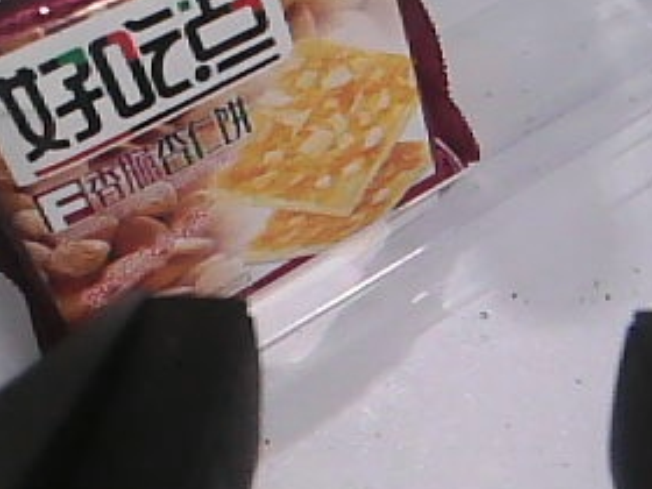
> For this image, is the spot at pixel (508,404) less than 470 millimetres away from the camera? Return a boolean.
true
> What's the depth of the spot at pixel (529,36) in this frame? Use mm. Digits only.
431
> Could you work out the distance between the spot at pixel (504,322) and the spot at pixel (590,245)? Use mm. Digits only.
42
